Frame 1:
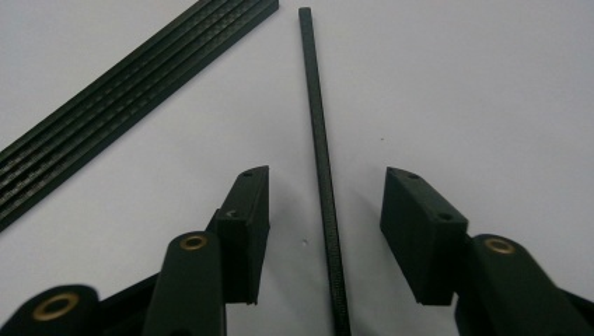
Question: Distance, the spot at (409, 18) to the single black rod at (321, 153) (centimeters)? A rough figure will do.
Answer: Best guess: 9 cm.

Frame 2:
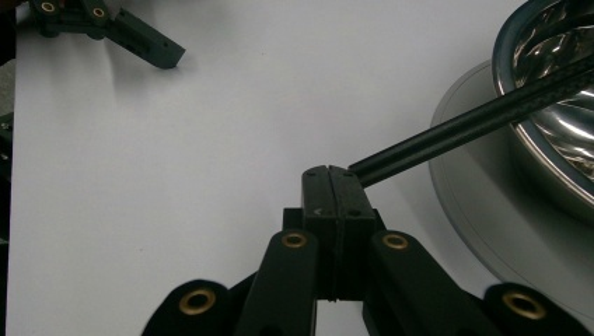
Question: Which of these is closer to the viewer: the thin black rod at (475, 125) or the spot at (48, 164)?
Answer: It's the thin black rod at (475, 125).

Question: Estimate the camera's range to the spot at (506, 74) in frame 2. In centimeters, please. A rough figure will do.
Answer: The camera is 12 cm from the spot at (506, 74) in frame 2.

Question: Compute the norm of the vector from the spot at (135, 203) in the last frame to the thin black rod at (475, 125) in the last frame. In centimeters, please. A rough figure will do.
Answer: I get 16 cm.

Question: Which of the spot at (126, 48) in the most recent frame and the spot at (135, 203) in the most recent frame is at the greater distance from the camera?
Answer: That would be the spot at (126, 48) in the most recent frame.

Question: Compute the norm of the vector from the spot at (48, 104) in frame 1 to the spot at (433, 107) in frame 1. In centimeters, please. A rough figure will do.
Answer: Approximately 17 cm.

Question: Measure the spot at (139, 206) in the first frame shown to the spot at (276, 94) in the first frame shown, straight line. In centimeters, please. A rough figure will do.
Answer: I'd say 7 cm.

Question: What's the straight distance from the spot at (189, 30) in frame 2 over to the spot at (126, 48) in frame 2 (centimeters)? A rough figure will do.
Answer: My estimate is 6 cm.

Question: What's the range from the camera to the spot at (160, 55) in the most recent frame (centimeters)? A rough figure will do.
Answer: Close to 19 cm.

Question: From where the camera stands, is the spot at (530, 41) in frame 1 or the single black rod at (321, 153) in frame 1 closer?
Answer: Closer: the single black rod at (321, 153) in frame 1

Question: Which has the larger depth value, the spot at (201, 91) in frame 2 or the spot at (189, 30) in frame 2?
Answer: That would be the spot at (189, 30) in frame 2.

